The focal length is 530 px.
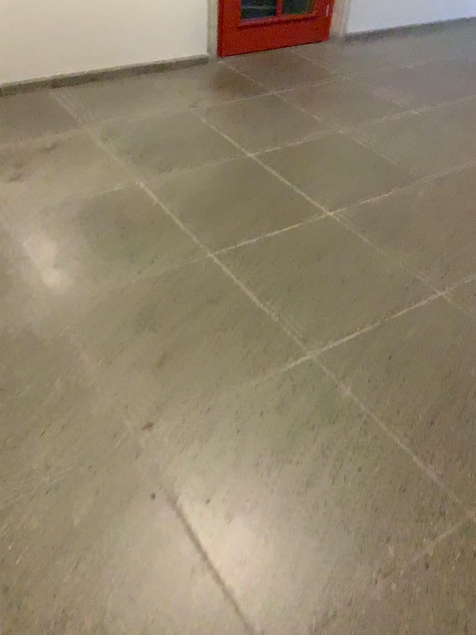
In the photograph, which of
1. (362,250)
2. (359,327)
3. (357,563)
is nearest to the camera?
(357,563)

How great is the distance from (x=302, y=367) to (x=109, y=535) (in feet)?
2.71

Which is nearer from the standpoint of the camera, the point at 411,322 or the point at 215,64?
the point at 411,322

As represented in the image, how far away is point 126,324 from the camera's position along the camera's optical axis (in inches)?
76.0

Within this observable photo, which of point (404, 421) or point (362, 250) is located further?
point (362, 250)

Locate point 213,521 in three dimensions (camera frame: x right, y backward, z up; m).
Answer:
(-0.06, -1.40, -0.56)

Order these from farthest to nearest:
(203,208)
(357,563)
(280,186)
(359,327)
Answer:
(280,186)
(203,208)
(359,327)
(357,563)

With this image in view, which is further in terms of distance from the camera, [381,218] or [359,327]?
[381,218]

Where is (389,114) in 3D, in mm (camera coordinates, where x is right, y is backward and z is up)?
(1028, -3568, 1327)

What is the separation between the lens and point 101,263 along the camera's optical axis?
2.19 m

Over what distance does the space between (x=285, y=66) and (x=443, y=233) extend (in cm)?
235

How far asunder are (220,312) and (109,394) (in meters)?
0.54

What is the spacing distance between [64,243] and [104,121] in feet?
4.20

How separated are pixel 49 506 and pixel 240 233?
4.67ft

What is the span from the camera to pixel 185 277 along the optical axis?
2.15m

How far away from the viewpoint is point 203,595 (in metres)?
1.26

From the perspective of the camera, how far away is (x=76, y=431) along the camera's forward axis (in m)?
1.59

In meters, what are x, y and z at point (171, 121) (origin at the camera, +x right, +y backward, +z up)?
(-0.41, -3.28, 1.17)

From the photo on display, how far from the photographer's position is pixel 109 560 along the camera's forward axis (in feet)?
4.31

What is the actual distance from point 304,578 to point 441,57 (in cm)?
466

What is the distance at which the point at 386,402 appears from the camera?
1740 mm

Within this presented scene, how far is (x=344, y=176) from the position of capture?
288 cm

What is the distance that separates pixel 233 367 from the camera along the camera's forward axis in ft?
5.94
